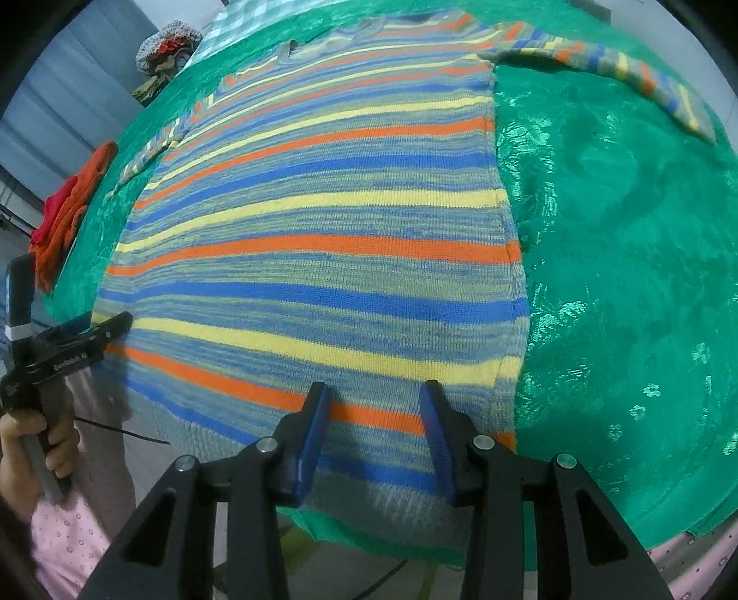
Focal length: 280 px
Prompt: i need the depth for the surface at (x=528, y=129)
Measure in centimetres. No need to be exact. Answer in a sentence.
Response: The surface at (x=528, y=129) is at a depth of 12 centimetres.

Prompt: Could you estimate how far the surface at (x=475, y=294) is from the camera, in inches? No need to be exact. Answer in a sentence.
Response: The surface at (x=475, y=294) sits 4 inches from the camera.

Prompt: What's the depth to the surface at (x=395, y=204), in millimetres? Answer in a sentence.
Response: The surface at (x=395, y=204) lies at roughly 132 millimetres from the camera.

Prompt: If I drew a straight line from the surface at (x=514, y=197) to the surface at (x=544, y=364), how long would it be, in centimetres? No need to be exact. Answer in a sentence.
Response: Taking depth into account, the surface at (x=514, y=197) and the surface at (x=544, y=364) are 8 centimetres apart.

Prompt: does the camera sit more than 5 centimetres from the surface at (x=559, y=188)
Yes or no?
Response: Yes.

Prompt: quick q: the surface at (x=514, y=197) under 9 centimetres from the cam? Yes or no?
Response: No.

